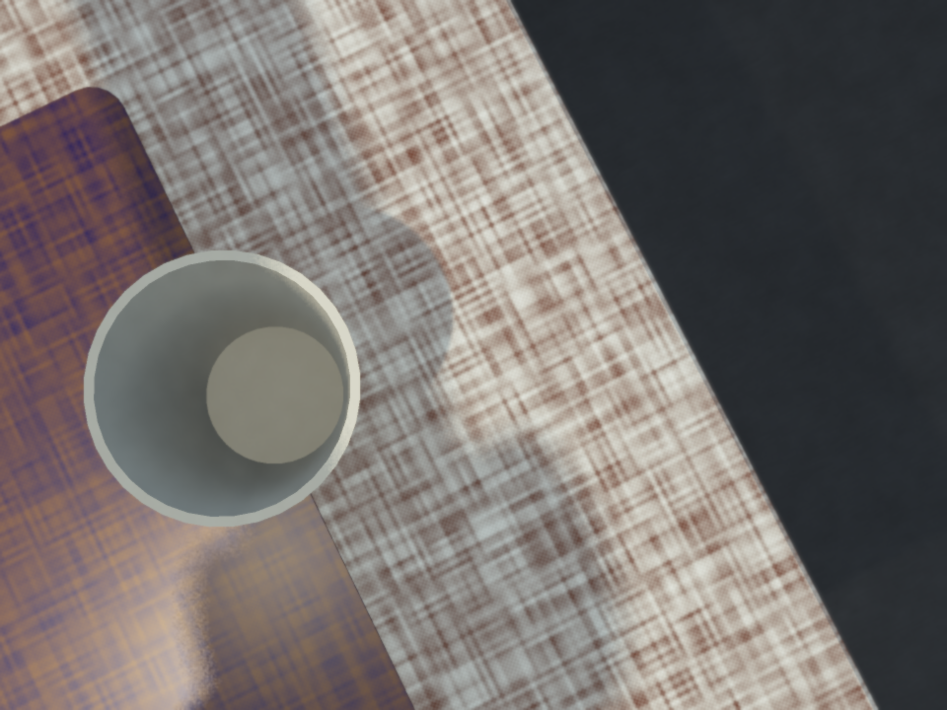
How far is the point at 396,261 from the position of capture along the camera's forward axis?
16.07 inches

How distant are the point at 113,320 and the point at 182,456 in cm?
6.0

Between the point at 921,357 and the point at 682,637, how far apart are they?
40.51 inches

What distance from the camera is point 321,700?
39.6 centimetres

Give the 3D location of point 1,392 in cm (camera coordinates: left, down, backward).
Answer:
(17.9, 1.4, -40.3)

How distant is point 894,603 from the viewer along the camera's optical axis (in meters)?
1.289

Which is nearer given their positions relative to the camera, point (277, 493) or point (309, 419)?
point (277, 493)

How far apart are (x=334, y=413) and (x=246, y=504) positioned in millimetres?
77

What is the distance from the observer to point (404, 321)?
40.7cm

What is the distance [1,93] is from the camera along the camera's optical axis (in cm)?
41.2

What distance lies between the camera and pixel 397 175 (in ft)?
1.346

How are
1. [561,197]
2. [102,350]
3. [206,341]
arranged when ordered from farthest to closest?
[561,197]
[206,341]
[102,350]

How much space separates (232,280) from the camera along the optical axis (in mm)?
339

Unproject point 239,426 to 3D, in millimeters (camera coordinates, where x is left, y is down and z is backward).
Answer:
(88, 27, -398)

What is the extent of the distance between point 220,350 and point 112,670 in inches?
4.94

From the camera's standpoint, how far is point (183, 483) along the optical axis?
33.7 centimetres

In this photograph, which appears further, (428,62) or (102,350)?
(428,62)
